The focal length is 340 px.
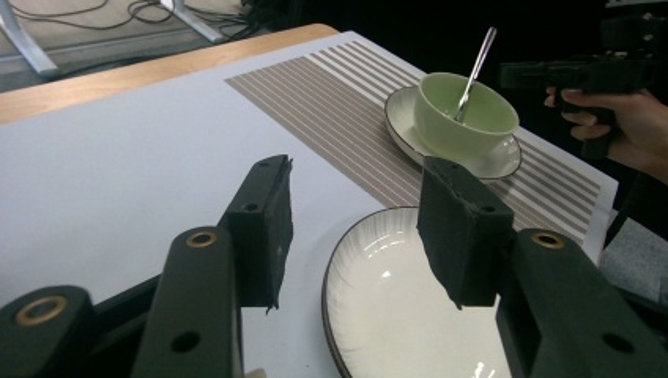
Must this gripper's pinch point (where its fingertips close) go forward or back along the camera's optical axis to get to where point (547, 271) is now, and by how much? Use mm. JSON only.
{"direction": "back", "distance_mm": 45}

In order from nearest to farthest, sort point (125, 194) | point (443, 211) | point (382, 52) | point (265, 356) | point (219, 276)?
point (219, 276), point (443, 211), point (265, 356), point (125, 194), point (382, 52)

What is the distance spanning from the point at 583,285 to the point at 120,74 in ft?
1.68

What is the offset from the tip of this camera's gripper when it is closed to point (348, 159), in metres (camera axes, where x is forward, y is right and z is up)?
(0.282, 0.013, 0.028)

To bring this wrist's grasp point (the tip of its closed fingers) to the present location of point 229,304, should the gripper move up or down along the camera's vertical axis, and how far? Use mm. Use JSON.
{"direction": "down", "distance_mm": 24}

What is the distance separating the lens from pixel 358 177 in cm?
37.3

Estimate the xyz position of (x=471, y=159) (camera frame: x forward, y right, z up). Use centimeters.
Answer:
(40.1, 16.3, 3.4)

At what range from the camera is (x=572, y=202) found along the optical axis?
0.43 meters

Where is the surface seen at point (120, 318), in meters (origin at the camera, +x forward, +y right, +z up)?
(0.065, -0.041, -0.025)

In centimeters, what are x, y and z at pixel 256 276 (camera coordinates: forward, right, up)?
(8.2, -1.9, -2.1)

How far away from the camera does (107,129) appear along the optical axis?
1.113 ft

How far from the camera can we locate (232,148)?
1.181ft

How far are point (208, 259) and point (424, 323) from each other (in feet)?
0.77

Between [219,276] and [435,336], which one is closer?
[219,276]

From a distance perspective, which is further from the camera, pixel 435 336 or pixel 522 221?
pixel 522 221

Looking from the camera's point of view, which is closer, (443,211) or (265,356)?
(443,211)

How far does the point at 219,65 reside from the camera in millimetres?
500

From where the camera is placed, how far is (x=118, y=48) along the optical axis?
156.2 cm

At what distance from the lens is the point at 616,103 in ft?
1.09

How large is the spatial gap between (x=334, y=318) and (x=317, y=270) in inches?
2.41

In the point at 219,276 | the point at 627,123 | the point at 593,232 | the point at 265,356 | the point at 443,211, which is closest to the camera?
the point at 219,276

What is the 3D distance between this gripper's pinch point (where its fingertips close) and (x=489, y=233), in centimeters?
4.6

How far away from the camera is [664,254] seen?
4.748 feet

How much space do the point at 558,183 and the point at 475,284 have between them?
45.4 cm

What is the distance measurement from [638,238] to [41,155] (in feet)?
6.55

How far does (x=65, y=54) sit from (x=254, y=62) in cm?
145.8

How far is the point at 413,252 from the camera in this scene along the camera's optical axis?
303 mm
